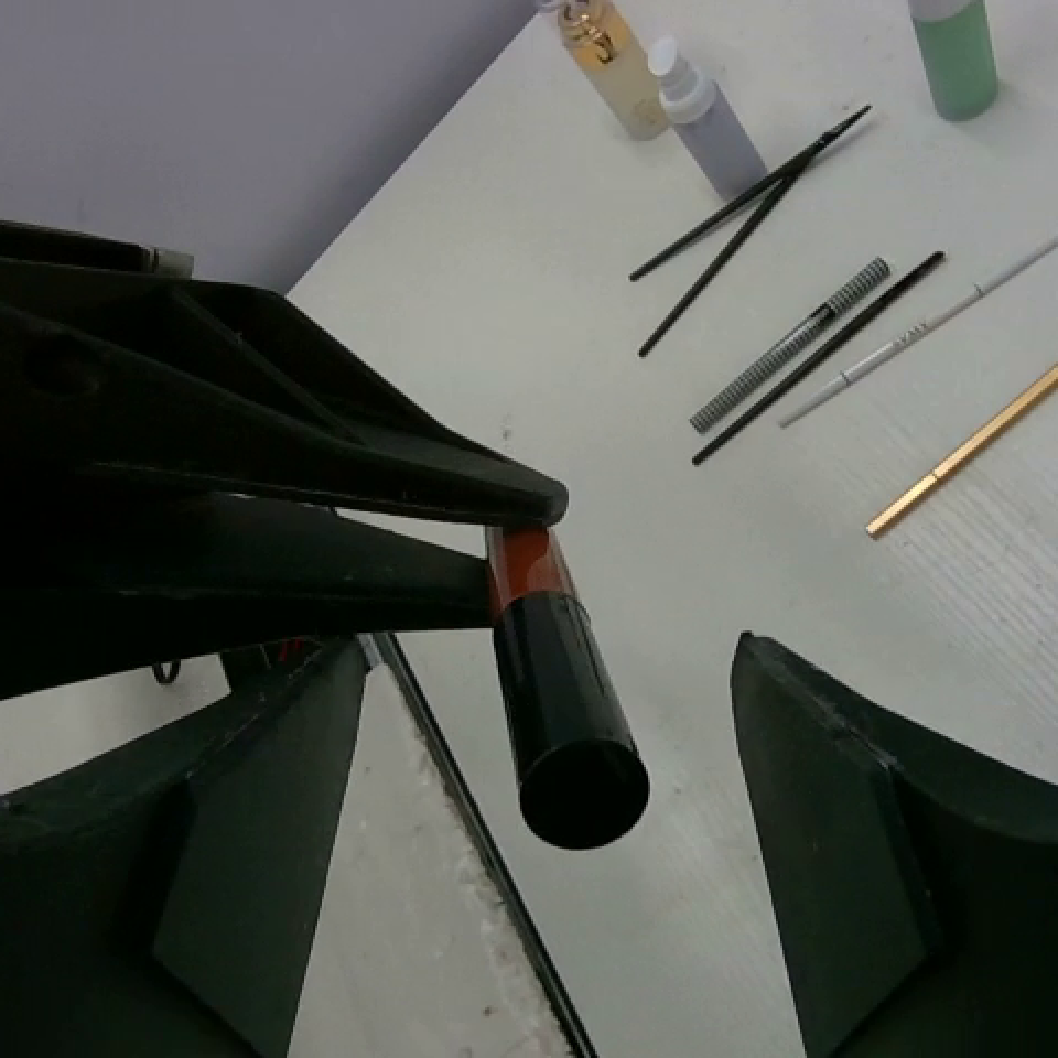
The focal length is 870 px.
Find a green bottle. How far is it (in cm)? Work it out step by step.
Position in the image: (970, 38)
Edge pixels: (924, 63), (989, 51)
Span in pixels = √((989 − 924)² + (63 − 51)²) = 66 px
Real span ≈ 3.0 cm
Distance from the camera = focal length × real span ÷ span in pixels = 870 × 3.0 ÷ 66 = 39.5 cm
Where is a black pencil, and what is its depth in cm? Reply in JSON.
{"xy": [895, 292], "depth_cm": 43.9}
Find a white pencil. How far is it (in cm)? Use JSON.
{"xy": [931, 325], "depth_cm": 42.7}
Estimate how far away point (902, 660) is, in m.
0.391
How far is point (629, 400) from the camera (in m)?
0.513
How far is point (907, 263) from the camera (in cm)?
44.3
